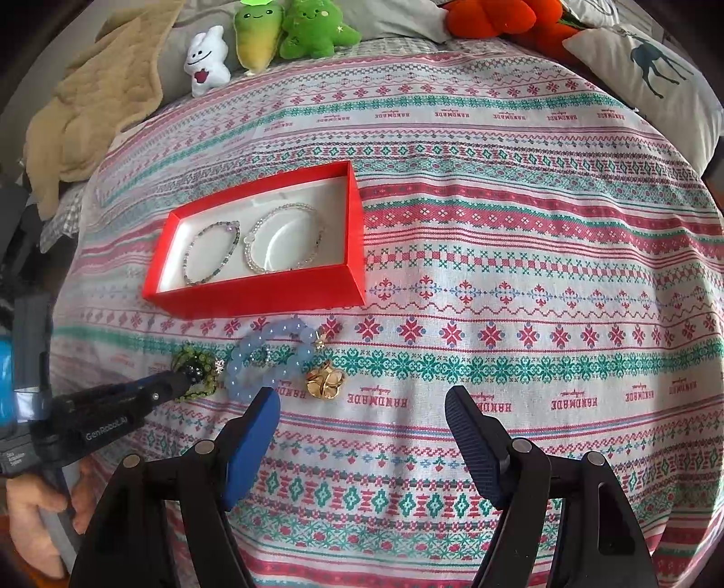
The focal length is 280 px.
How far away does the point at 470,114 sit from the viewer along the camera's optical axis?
0.804 feet

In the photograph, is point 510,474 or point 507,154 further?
point 507,154

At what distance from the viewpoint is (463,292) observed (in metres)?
0.191

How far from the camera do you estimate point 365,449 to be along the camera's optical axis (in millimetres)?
165

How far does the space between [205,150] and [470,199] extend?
37.5cm

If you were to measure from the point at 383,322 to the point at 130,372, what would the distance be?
26.9 centimetres

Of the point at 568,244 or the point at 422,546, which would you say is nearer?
the point at 422,546

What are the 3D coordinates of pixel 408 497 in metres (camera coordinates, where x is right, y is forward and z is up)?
(0.028, 0.147, -0.112)

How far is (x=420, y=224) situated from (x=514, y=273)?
0.083m

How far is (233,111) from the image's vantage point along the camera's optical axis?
30.7cm

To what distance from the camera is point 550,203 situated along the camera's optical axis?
0.655ft

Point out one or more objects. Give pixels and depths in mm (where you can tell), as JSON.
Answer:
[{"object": "patterned bedspread", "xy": [497, 281], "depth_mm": 187}, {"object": "deer-print pillow", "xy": [652, 68]}, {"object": "tan blanket", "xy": [91, 104]}]

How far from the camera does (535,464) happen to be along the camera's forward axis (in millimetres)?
61

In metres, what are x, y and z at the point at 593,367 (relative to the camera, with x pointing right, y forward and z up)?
(0.167, 0.150, -0.036)

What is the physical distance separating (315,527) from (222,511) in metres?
0.122

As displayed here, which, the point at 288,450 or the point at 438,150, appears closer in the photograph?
the point at 288,450

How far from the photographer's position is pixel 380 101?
0.269 meters

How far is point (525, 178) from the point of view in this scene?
21.4 cm
